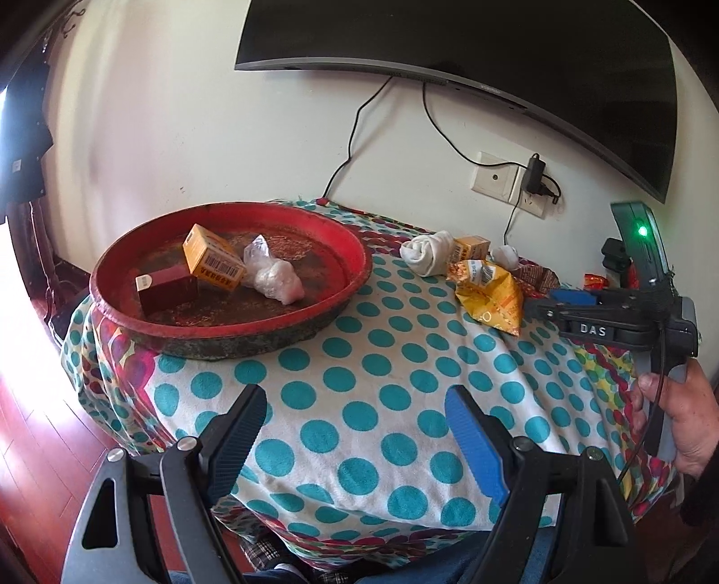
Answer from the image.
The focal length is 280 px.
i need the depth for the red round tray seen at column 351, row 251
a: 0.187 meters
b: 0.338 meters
b

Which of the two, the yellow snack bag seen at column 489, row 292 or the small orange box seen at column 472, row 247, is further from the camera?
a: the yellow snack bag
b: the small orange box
b

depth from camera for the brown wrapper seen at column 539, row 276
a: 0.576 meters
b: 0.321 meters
b

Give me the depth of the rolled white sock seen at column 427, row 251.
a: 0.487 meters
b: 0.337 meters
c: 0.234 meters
b

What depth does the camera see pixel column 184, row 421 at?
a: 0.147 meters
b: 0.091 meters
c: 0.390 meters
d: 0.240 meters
a

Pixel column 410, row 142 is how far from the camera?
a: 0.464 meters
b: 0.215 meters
a

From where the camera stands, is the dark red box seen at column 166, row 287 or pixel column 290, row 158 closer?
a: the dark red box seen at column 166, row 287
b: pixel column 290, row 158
a

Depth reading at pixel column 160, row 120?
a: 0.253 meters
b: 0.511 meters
b

